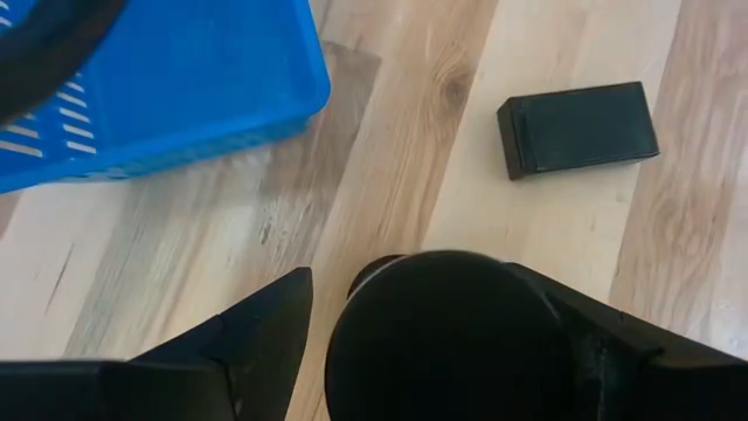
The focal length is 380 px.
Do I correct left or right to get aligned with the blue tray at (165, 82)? left
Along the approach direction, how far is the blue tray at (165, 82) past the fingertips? roughly 8.7 centimeters
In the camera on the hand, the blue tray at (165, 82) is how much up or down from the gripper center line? up by 5.3 centimeters
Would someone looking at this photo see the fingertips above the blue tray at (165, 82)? no
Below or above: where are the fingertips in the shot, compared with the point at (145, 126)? below
